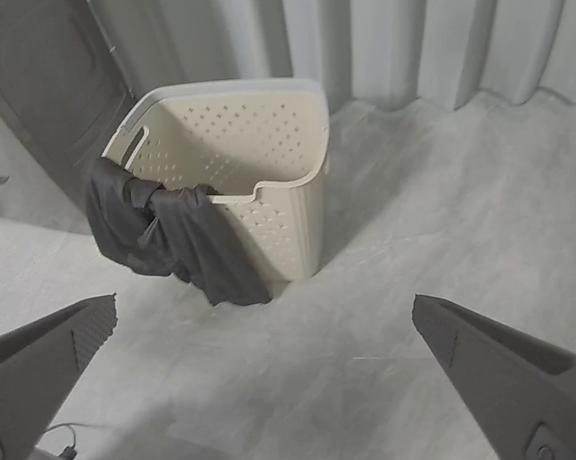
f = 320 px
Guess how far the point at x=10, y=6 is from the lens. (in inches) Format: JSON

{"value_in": 14.6}

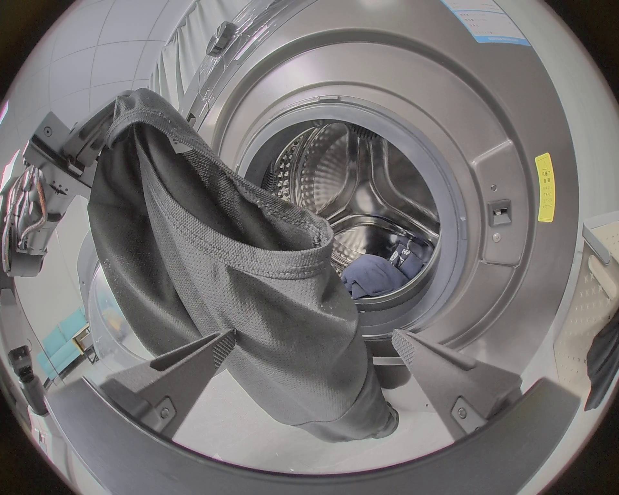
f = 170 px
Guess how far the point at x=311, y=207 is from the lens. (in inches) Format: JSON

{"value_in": 21.3}

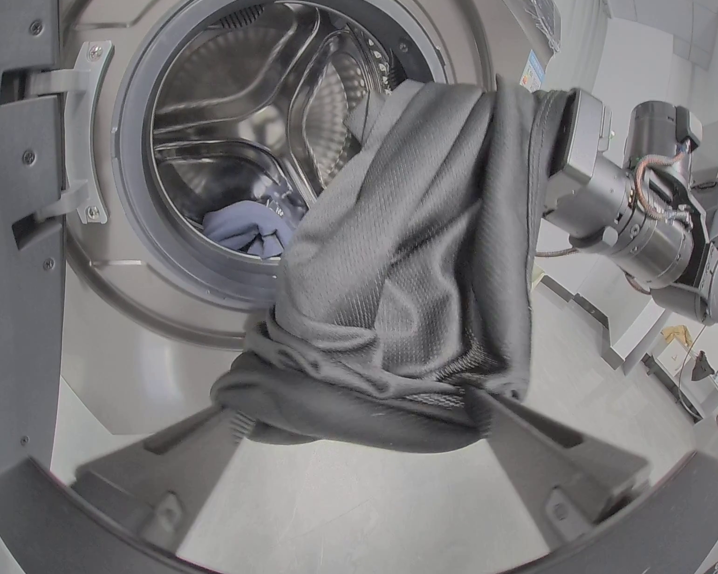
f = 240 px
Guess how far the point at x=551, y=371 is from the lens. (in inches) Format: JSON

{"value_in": 34.0}

